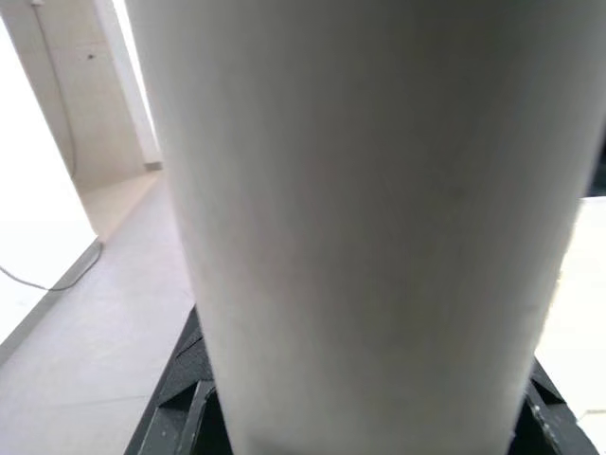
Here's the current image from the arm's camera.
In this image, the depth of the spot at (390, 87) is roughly 4 centimeters.
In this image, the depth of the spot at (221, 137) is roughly 5 centimeters.
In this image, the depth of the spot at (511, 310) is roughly 5 centimeters.
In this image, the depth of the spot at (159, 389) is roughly 7 centimeters.
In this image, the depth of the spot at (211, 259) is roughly 6 centimeters.
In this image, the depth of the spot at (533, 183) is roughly 5 centimeters.
